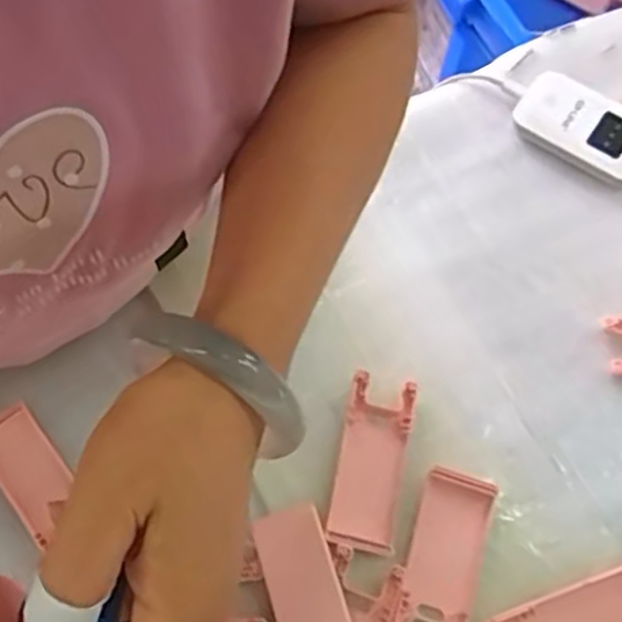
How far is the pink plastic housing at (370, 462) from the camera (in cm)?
44.9
